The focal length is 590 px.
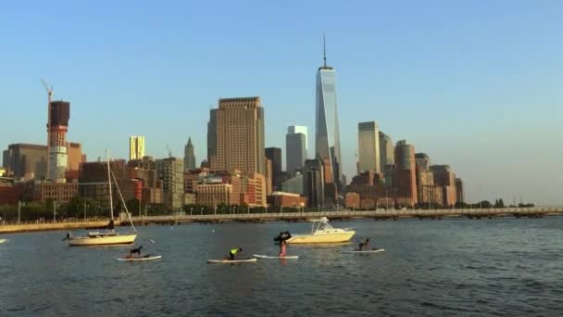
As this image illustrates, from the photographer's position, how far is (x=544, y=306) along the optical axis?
41562mm

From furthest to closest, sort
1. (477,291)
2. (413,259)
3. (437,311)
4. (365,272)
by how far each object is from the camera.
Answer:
1. (413,259)
2. (365,272)
3. (477,291)
4. (437,311)

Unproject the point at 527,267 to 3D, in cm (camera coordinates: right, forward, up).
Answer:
(2696, 6462, -1193)

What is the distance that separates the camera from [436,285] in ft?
168

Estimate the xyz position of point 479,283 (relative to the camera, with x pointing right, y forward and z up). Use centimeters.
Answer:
(1756, 5234, -1106)

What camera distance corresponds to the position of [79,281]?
187 ft

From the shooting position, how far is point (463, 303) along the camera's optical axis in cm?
4253

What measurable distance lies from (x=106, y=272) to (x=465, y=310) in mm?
39156

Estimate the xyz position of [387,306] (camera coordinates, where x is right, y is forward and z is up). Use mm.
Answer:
(7456, 41438, -10386)

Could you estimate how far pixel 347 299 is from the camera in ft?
145

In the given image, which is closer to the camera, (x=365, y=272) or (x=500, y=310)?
(x=500, y=310)

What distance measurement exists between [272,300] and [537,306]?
18935 mm

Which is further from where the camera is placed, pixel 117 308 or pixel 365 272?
pixel 365 272

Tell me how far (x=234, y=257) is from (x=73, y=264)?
20192 millimetres

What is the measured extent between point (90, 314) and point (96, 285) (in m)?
14.1

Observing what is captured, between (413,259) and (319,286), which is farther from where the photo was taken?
(413,259)

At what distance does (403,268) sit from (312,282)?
48.1ft

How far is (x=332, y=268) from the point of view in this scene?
6431 centimetres

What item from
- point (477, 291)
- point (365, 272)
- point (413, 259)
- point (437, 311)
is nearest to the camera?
point (437, 311)

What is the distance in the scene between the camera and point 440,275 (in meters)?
57.3

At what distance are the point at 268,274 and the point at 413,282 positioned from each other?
576 inches

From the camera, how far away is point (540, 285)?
168 feet

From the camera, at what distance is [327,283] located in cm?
5291
